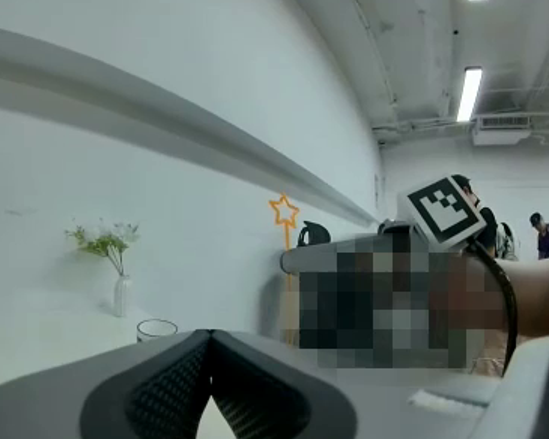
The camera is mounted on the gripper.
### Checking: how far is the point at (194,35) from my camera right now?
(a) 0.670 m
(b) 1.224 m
(a) 0.670 m

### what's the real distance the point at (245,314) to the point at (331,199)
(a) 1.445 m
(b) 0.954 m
(a) 1.445 m

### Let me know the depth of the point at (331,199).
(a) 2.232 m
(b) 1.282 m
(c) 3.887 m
(a) 2.232 m

